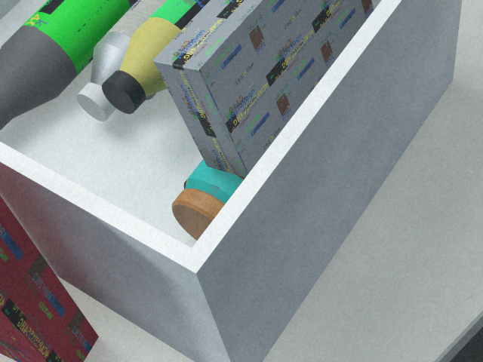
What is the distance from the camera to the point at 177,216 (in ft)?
1.936

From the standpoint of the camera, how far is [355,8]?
59.1 cm

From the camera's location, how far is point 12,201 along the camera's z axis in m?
0.520

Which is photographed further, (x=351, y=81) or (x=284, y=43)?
(x=284, y=43)

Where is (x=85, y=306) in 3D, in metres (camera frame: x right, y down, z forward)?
(-0.112, 0.090, 0.601)

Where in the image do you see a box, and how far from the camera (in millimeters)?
[253, 70], 520 millimeters

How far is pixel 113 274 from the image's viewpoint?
509mm

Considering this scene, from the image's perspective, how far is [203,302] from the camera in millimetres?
440

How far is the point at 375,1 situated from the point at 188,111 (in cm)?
19.6

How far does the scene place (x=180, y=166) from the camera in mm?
652

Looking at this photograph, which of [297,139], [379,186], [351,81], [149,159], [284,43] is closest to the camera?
[297,139]

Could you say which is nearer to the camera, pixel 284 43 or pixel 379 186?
pixel 284 43

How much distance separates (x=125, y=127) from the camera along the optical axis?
681 millimetres

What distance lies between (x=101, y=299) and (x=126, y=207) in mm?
82

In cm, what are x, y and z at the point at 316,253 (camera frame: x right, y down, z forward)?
(5.0, 4.8, 55.8)

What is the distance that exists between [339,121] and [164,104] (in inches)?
9.31

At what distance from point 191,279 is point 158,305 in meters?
0.091

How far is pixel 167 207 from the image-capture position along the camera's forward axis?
0.633 m
